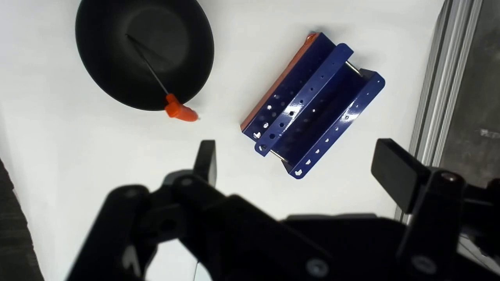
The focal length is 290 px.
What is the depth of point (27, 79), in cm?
42.8
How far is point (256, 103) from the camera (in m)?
0.47
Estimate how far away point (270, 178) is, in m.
0.53
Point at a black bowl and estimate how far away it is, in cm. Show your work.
Position in the image: (167, 24)
Edge pixels: (80, 55), (213, 55)
Size in pixels = 213 - 80 = 133 px
Real size ≈ 17.3 cm
Depth = focal length · real size / size in pixels = 290 · 17.3 / 133 = 37.7 cm
